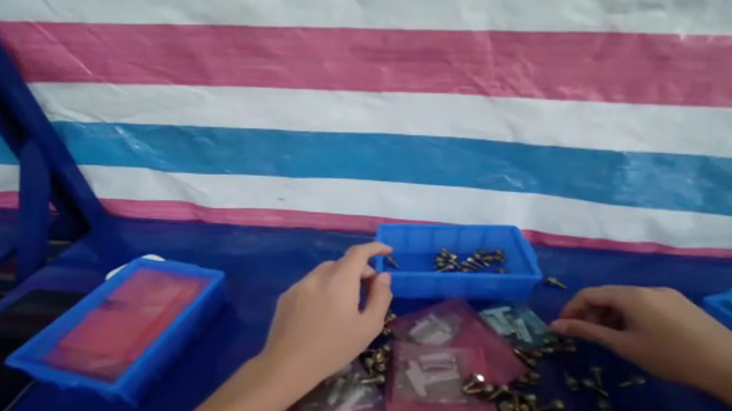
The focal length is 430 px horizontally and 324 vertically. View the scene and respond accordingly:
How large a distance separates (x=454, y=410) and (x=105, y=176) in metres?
0.506

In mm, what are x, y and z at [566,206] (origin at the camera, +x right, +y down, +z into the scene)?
(218, 2, 475)

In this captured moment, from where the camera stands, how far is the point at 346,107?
45.0 cm

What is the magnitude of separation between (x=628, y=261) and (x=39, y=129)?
0.683m

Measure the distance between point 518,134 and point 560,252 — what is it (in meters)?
0.194

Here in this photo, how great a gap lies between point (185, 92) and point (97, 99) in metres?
0.096

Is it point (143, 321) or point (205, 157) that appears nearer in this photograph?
point (143, 321)

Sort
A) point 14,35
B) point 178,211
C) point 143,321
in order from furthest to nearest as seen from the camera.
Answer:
point 178,211
point 14,35
point 143,321

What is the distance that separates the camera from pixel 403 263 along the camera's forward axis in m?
0.472

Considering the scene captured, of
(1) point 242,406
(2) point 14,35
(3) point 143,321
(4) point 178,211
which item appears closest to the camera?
(1) point 242,406

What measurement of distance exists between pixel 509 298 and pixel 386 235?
146 millimetres

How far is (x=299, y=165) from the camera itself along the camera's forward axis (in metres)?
0.491

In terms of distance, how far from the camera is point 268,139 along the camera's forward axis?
1.562 ft

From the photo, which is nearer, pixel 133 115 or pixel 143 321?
pixel 143 321

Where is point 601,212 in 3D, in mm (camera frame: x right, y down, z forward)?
(253, 10, 469)

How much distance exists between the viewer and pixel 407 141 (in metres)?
0.465

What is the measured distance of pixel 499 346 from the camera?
0.351 meters

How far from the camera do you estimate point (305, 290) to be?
301mm

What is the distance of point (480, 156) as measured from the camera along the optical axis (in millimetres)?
465

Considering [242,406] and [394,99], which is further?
[394,99]

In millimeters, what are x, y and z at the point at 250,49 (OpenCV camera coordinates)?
(-112, -197, 413)

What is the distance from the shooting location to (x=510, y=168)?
18.44 inches

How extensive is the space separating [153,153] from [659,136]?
52.7 cm
